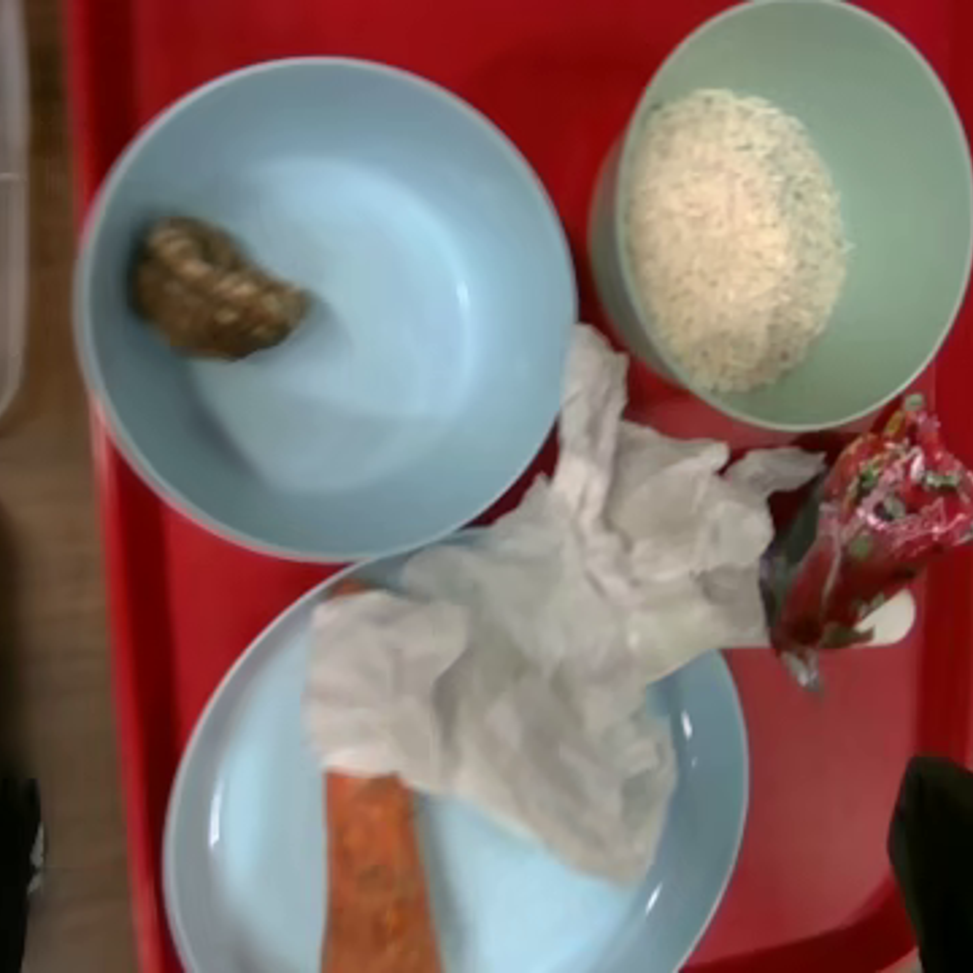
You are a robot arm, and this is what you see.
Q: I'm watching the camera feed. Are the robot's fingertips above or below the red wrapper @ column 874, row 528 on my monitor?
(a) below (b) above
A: a
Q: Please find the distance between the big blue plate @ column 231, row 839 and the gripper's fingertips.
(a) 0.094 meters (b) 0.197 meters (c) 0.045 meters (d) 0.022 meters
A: b
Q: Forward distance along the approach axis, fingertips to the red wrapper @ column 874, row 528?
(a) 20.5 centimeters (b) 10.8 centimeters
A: a
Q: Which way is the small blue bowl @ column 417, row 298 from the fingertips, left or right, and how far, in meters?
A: 0.016 meters to the left
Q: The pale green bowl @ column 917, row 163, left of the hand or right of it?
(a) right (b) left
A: a
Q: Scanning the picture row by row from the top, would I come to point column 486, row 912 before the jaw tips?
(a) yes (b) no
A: b
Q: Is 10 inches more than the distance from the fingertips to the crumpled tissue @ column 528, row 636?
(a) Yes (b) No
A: a
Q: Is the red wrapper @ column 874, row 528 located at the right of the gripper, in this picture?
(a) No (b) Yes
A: b
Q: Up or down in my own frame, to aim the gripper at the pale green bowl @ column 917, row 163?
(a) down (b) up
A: b
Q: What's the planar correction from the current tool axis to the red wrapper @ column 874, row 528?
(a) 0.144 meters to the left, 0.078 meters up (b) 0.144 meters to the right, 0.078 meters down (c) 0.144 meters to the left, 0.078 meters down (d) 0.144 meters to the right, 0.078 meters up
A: b
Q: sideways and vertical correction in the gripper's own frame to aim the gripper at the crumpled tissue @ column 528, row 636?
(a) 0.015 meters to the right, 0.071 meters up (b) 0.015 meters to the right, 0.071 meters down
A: b
